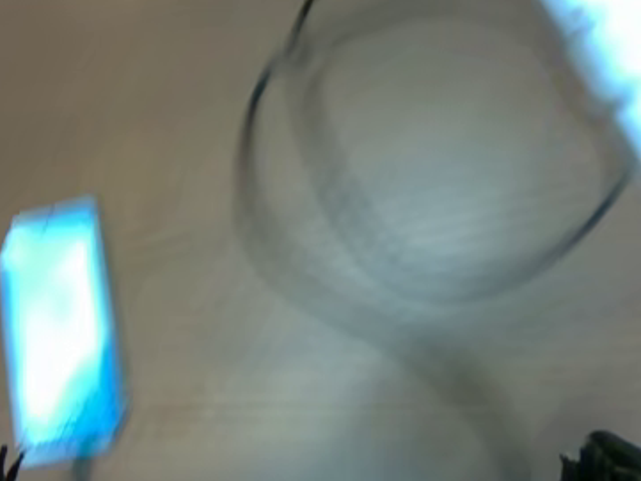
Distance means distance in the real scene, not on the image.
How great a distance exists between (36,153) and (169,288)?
15.3cm

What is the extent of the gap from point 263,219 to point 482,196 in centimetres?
14.4

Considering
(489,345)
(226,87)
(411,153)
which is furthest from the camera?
(226,87)

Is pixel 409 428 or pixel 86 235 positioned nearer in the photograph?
pixel 409 428

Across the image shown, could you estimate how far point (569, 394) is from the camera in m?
0.35

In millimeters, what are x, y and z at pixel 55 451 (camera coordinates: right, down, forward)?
(-184, 147, 390)

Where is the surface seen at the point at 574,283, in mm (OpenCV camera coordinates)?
(154, 26, 354)

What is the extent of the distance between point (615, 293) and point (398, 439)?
0.516 feet

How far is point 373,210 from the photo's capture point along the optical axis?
0.38 m

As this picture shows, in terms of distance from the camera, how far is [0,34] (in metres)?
0.45

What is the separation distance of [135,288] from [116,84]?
155 millimetres

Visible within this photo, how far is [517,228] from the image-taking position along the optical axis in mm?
364

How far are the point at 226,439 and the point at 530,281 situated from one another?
218 mm

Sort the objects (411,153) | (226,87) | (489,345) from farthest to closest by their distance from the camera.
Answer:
(226,87)
(411,153)
(489,345)

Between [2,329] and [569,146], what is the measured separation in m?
0.41

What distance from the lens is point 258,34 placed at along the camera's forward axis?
0.41m

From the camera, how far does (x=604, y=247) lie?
0.35 meters

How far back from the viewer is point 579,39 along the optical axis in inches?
14.74

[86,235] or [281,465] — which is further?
[86,235]

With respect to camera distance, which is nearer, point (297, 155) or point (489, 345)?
point (489, 345)

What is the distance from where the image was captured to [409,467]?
1.161 feet

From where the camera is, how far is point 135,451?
383 mm

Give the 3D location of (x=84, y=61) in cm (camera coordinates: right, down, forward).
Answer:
(-18.1, -13.8, 43.6)
